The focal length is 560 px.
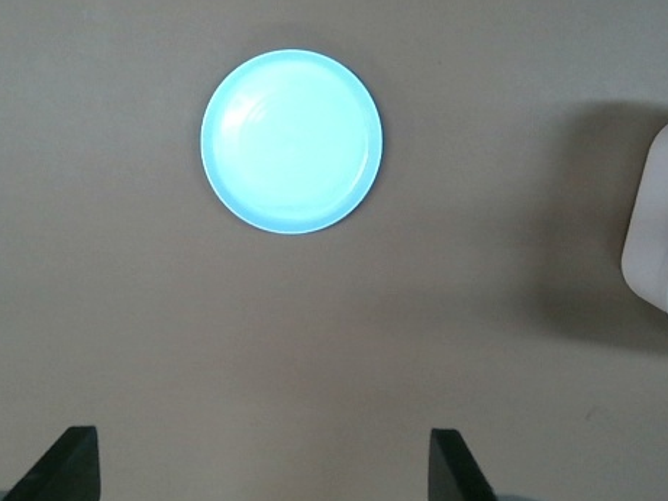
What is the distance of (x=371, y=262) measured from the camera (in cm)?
60.9

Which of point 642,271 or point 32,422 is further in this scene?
point 32,422

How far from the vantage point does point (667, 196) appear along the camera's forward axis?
52.7 cm

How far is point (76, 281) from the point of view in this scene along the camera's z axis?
1.990 ft

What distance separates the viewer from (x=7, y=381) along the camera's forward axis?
62.6 centimetres

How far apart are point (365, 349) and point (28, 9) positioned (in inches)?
19.94

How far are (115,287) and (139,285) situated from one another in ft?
0.092

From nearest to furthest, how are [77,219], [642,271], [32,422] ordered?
1. [642,271]
2. [77,219]
3. [32,422]

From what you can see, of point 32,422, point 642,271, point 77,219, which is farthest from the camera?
point 32,422

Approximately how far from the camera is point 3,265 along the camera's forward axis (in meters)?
0.602

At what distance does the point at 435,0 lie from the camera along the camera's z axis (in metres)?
0.563

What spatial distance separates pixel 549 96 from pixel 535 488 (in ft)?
1.438

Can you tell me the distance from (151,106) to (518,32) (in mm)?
381

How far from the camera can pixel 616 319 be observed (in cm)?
62.5

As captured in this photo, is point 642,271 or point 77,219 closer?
point 642,271

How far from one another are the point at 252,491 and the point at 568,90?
56.1 cm

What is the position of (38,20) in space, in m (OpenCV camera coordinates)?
(-0.306, -0.238, 0.558)

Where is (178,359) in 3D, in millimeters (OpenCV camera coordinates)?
(-176, 124, 625)

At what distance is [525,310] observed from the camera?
2.039 feet

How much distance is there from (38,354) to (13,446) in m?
0.123

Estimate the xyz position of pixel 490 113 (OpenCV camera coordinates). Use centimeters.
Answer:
(15.9, -14.0, 58.4)

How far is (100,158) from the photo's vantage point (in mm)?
584
